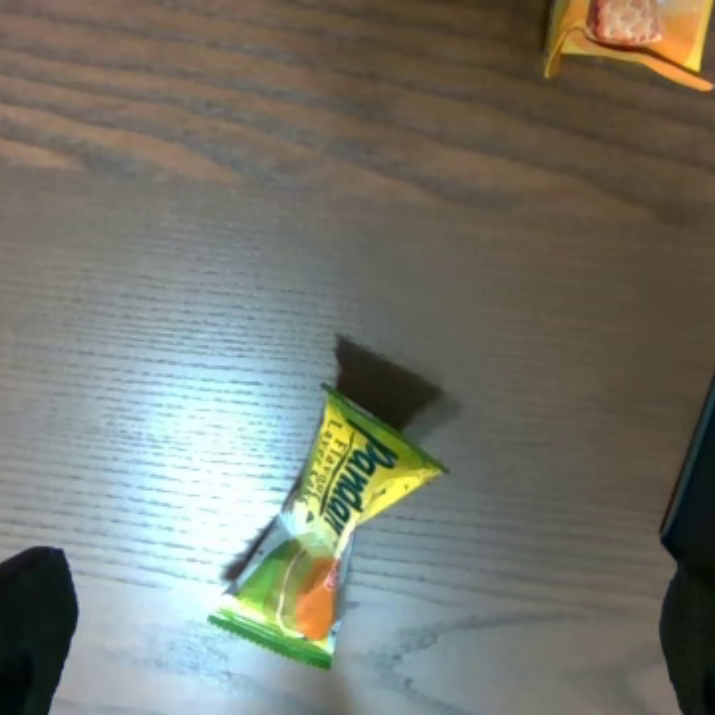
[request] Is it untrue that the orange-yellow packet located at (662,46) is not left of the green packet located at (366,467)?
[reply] no
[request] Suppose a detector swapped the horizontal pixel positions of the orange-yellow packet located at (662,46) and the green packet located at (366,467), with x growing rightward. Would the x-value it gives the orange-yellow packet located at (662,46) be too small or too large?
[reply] too small
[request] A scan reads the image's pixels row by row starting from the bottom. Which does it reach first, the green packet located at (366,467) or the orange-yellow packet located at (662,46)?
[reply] the green packet
